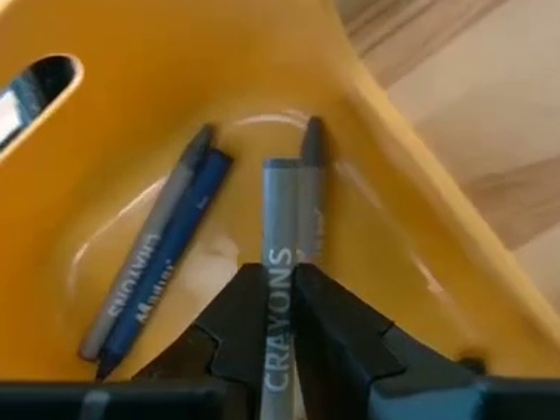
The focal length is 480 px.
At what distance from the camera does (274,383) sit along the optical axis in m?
0.095

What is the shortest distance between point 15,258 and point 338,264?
0.101m

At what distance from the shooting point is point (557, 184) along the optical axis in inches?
5.29

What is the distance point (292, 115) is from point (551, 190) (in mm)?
74

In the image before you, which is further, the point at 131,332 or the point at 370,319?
the point at 131,332

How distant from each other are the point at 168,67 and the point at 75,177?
0.154 ft

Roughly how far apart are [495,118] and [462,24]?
29 mm

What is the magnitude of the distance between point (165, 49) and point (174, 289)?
8.0 cm

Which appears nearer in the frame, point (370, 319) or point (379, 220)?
point (370, 319)

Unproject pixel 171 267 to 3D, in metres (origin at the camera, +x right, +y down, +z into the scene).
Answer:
(-0.035, 0.019, 0.153)

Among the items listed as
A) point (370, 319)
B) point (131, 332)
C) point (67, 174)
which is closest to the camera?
point (370, 319)

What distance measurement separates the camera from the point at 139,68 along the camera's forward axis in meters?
0.112

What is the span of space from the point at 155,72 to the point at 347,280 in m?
0.080

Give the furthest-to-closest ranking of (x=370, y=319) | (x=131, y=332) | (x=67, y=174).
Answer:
(x=131, y=332) → (x=67, y=174) → (x=370, y=319)

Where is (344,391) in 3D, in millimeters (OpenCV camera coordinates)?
(9, 25, 67)

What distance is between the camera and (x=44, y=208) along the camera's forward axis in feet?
0.457

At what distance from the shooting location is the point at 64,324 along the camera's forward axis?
0.161 m

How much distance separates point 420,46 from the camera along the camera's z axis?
0.465ft

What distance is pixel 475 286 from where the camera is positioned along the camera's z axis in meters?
0.135

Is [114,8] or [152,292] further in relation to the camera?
[152,292]

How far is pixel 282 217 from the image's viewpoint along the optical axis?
0.098 metres

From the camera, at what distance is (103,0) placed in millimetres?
88

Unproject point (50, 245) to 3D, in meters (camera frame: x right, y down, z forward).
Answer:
(-0.077, 0.012, 0.155)
